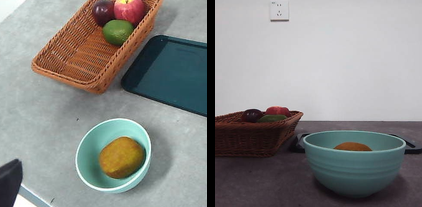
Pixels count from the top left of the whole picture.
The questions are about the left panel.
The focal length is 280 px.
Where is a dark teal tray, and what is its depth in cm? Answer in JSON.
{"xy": [201, 78], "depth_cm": 52.6}
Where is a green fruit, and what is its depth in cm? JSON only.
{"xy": [118, 31], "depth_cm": 59.1}
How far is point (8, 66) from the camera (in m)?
0.719
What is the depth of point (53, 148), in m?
0.527
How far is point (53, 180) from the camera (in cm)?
48.6
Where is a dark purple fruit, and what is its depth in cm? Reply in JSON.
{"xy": [104, 11], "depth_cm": 63.8}
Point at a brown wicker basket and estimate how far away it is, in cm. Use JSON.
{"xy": [93, 40], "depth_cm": 67.3}
